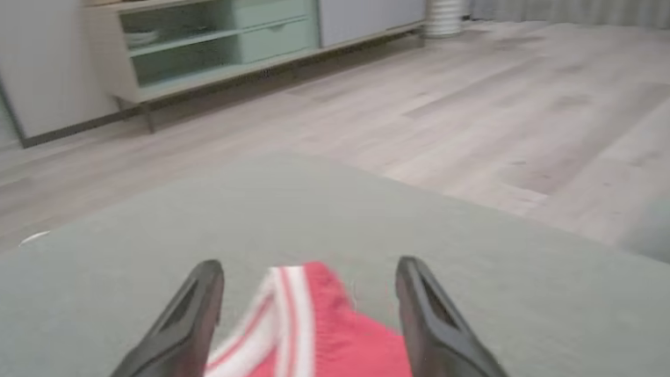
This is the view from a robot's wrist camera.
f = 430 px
Q: Please compare the low cabinet at pixel (249, 26) and the surface at (653, 327) and say which is nearer to the camera.
A: The surface at (653, 327).
Q: quick check: the surface at (498, 51) or the surface at (544, 282) closer to cam?
A: The surface at (544, 282).
Q: I'm trying to figure out if the surface at (205, 213) or the surface at (495, 124) is closer to the camera. Which?
A: The surface at (205, 213).
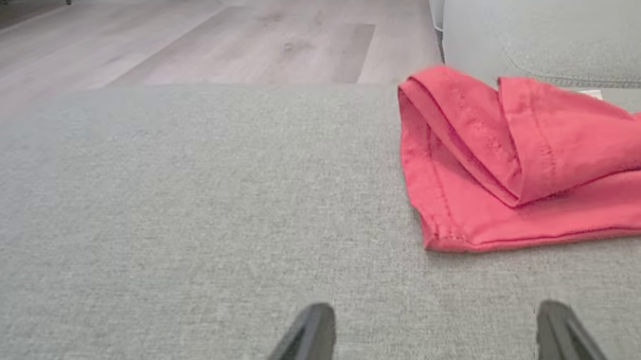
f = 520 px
Q: Please compare the garment at pixel (562, 158) and the surface at (33, 45) and say which is nearer to the camera.
A: The garment at pixel (562, 158).
Q: quick check: the surface at (473, 356) or the surface at (168, 150) closer to cam?
A: The surface at (473, 356).
Q: I'm trying to figure out if the surface at (84, 111) or the surface at (493, 216) is closer to the camera. Which?
A: The surface at (493, 216).
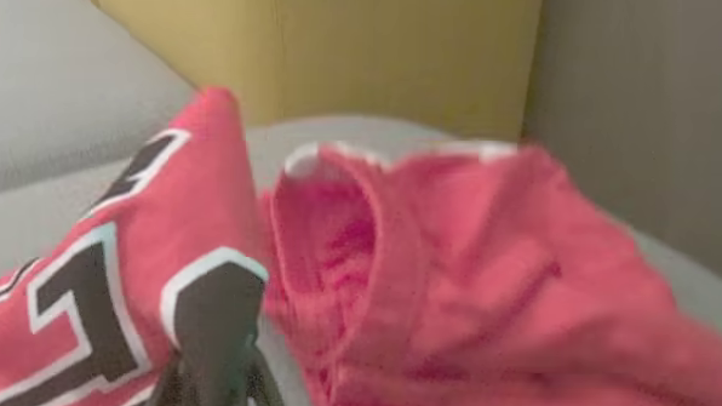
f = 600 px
Q: Please compare the surface at (143, 366) and the surface at (391, 272) and say which is nearer to the camera.
A: The surface at (143, 366).
Q: quick check: the surface at (218, 116) or the surface at (549, 310) closer to cam?
A: The surface at (218, 116).
Q: I'm trying to figure out if the surface at (149, 228) or the surface at (498, 318) is closer to the camera. Which?
A: The surface at (149, 228).
